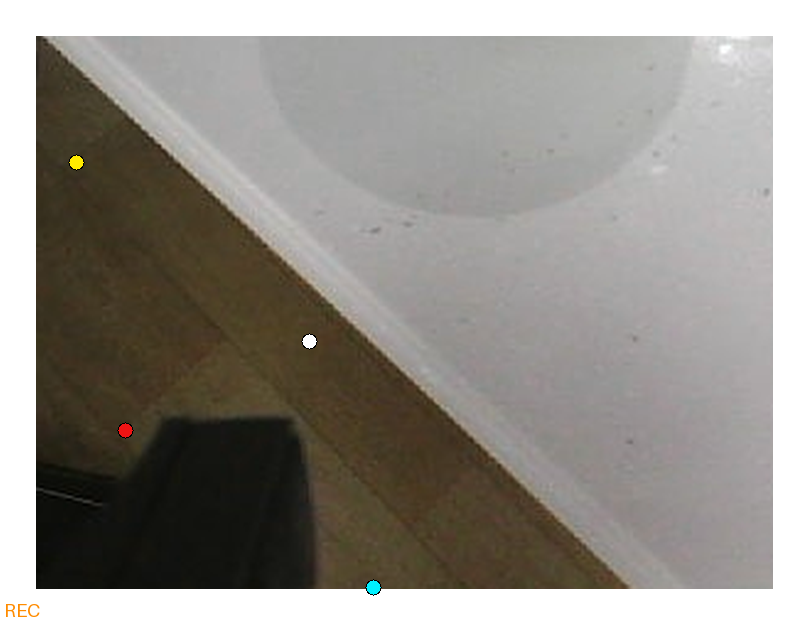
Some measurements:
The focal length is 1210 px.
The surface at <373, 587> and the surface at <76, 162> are 0.500 m apart.
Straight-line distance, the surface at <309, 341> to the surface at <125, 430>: 0.177 m.
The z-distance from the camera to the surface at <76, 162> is 1.215 m.
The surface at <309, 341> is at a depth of 1.147 m.
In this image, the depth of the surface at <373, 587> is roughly 1.081 m.
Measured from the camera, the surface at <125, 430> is 1.133 m away.
